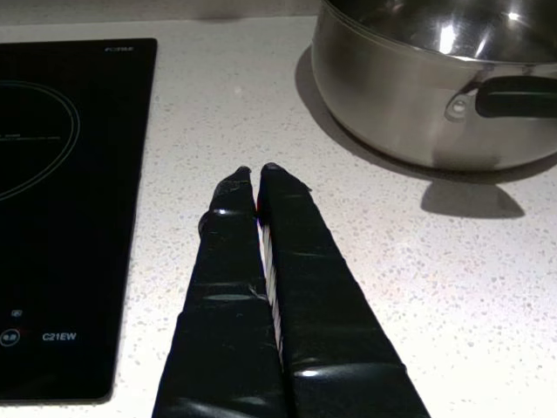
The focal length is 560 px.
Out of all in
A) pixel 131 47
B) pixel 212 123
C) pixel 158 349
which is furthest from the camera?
pixel 131 47

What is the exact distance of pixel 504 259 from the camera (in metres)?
0.411

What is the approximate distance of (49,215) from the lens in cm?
41.4

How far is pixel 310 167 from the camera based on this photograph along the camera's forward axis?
0.472 m

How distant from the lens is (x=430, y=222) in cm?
43.3

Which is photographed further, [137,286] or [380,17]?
[380,17]

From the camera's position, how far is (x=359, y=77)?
1.432 ft

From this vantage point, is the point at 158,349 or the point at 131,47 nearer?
the point at 158,349

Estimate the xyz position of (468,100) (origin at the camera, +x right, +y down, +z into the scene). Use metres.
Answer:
(0.130, -0.074, 0.404)

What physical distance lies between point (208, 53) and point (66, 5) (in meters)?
0.185

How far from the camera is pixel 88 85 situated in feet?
1.778

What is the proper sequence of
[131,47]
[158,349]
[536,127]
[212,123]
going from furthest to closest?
[131,47] > [212,123] > [536,127] > [158,349]

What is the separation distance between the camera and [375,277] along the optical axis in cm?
39.2

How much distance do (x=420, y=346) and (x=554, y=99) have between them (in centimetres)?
16.6

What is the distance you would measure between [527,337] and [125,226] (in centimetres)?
28.1

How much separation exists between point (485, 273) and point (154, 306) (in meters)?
0.226

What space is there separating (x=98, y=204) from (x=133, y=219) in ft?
0.111

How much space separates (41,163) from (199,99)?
16.1cm

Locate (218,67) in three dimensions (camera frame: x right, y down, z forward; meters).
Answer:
(-0.063, -0.145, 0.577)

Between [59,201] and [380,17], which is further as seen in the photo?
[380,17]

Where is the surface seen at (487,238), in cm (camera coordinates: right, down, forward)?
(15.0, 2.2, 42.4)

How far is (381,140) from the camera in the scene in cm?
46.1

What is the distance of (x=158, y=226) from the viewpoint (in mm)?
416
